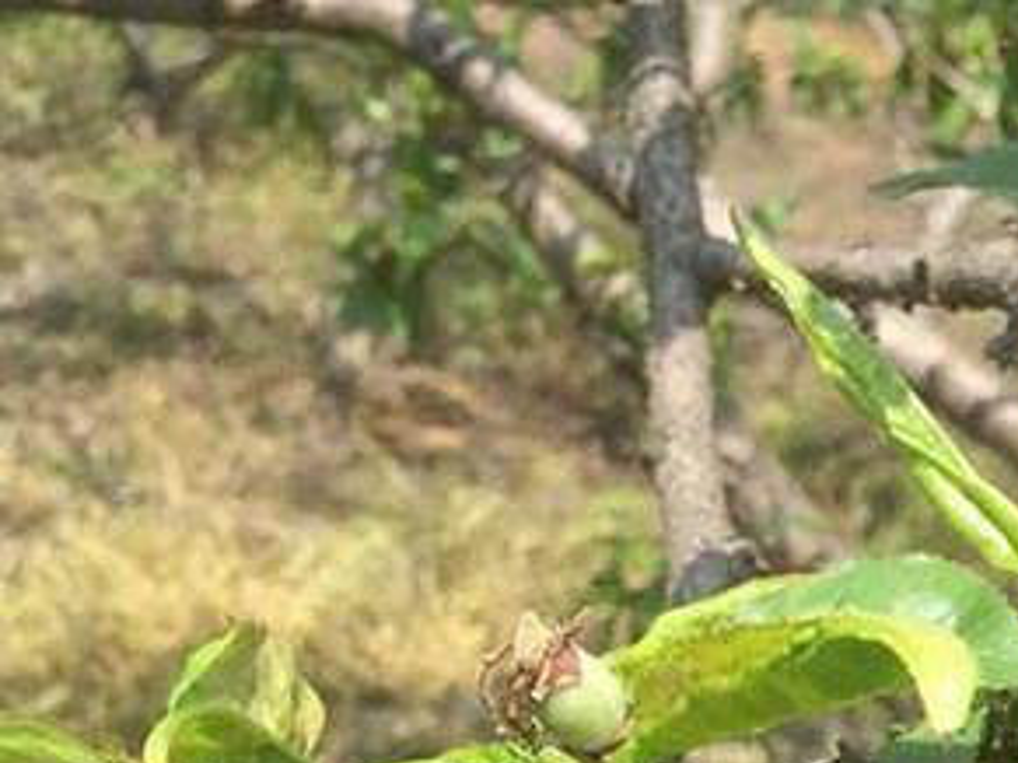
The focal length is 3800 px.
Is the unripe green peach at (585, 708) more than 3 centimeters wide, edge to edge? No
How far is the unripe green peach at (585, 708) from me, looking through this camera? Its depth is about 45 centimeters.
